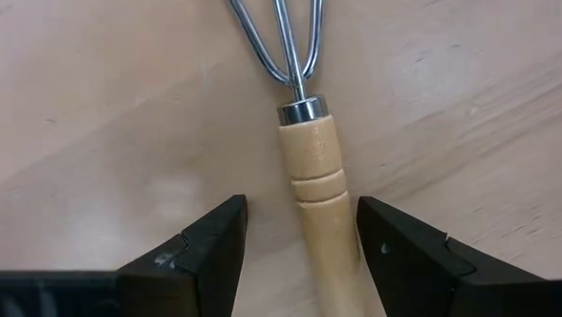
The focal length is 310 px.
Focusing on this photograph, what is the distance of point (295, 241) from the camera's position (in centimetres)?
11.3

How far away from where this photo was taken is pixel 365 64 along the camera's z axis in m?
0.103

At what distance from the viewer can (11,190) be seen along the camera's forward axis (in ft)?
0.347

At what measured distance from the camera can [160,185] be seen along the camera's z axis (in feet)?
0.353

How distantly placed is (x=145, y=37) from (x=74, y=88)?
3.0 cm

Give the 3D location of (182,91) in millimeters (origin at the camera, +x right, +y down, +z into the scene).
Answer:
(-33, -22, 102)

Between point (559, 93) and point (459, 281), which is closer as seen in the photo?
point (459, 281)

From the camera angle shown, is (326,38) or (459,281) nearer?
(459,281)

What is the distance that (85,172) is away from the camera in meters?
0.106

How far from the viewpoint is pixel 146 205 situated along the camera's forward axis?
10.9 centimetres

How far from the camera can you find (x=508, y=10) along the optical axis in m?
0.102

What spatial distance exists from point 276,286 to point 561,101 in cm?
12.0

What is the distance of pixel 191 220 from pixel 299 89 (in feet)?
0.195

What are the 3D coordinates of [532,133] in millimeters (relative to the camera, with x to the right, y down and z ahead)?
(89, -9, 110)

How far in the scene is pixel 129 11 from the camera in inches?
3.83

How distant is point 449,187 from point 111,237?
0.124 m

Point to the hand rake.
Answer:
(313, 168)
